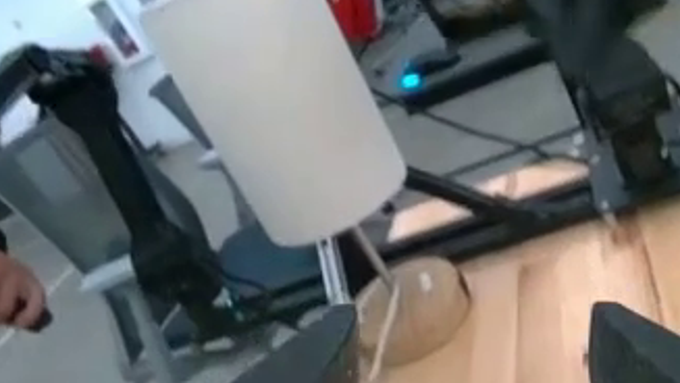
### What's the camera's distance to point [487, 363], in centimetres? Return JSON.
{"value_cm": 63.0}

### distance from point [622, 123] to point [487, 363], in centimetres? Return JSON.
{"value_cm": 28.2}

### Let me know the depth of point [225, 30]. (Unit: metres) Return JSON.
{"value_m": 0.564}

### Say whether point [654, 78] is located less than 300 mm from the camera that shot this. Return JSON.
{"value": false}

